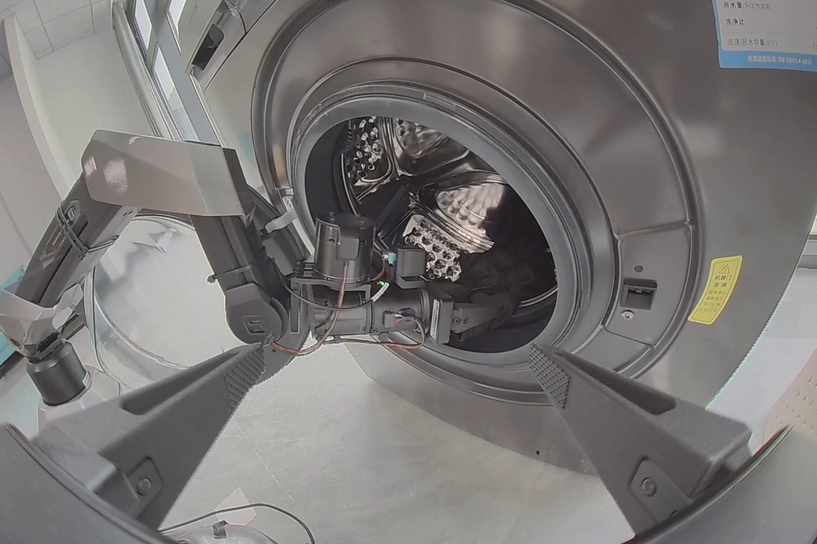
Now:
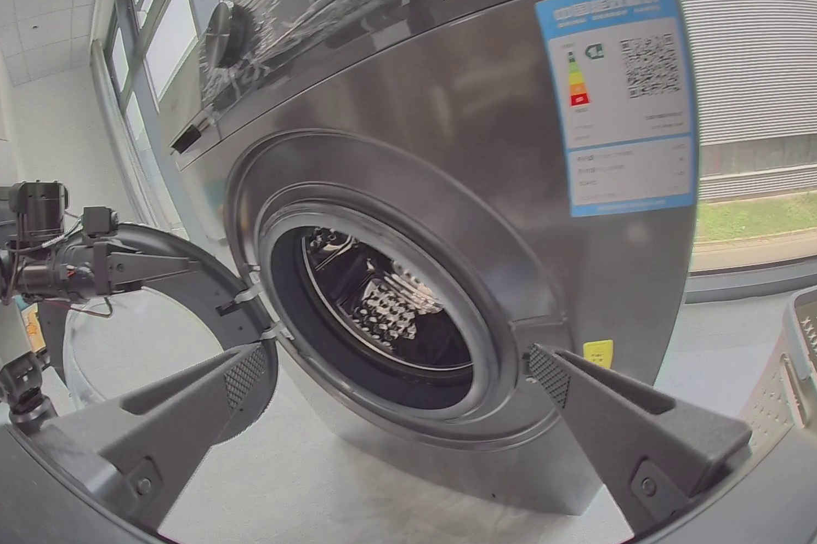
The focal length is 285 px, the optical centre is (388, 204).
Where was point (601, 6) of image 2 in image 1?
moved
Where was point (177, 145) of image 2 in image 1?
[197, 60]
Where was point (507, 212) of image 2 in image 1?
[635, 60]
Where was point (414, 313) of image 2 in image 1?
[459, 252]
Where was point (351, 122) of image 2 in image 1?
out of view
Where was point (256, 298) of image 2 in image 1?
[289, 227]
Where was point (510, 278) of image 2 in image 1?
[629, 164]
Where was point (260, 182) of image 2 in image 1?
[292, 75]
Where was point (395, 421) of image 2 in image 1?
[440, 365]
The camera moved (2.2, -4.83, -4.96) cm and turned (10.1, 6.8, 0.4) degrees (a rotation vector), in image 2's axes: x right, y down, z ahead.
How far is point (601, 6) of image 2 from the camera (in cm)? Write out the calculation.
In image 1: it moved, so can't triangulate
Depth by eye ≈ 9.1 cm
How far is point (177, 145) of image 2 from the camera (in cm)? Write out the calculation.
In image 1: (197, 60)
Lens distortion: too large to triangulate
Depth by eye ≈ 35.7 cm
